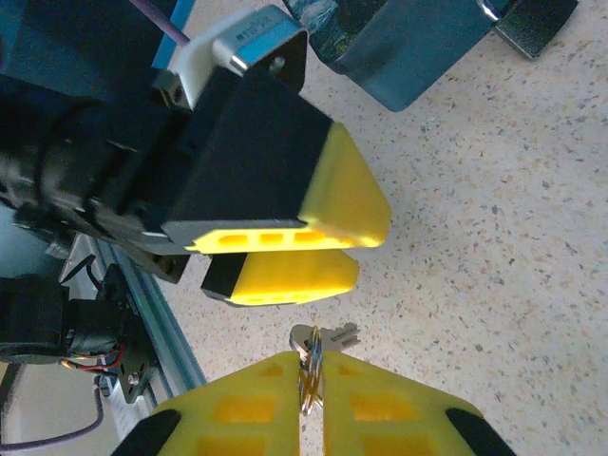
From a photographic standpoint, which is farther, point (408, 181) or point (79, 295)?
point (79, 295)

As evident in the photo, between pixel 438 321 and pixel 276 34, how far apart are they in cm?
17.0

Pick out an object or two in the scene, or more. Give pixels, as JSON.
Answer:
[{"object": "key", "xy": [323, 334]}]

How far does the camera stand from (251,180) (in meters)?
0.104

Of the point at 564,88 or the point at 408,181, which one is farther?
the point at 408,181

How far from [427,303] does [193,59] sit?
0.175 meters

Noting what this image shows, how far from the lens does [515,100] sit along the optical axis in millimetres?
205

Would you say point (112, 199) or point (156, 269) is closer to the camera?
point (112, 199)

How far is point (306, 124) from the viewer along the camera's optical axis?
4.41 inches

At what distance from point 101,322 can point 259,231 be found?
41.4cm

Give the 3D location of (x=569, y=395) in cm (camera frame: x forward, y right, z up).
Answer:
(16.5, 11.9, -7.4)

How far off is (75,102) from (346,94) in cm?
19.8

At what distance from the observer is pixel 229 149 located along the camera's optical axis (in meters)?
0.106

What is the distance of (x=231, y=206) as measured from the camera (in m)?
0.101

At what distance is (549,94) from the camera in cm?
19.4

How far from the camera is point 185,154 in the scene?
0.112 m

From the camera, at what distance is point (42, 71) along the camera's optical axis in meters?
0.556

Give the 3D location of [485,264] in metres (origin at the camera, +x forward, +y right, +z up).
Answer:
(0.200, 0.098, -0.018)
